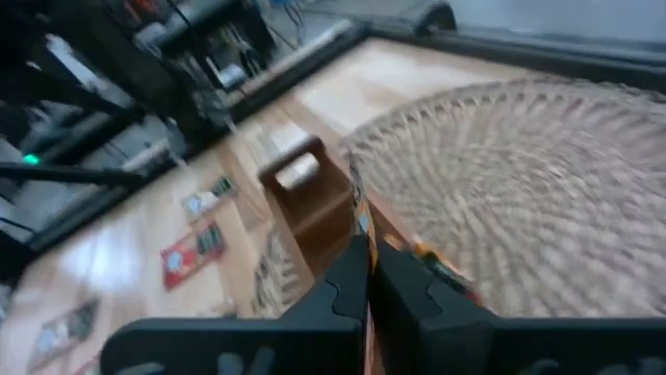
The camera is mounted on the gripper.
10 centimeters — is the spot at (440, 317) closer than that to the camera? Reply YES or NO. YES
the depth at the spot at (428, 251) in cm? 18.5 centimeters
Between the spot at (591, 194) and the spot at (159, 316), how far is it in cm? 39.4 centimeters
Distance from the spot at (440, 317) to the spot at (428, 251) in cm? 13.1 centimeters
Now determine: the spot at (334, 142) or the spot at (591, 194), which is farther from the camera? the spot at (334, 142)
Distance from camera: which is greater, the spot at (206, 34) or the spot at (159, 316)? the spot at (206, 34)
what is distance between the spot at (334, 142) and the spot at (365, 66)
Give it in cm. 19.5 centimeters
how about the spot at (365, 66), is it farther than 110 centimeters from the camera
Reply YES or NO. NO
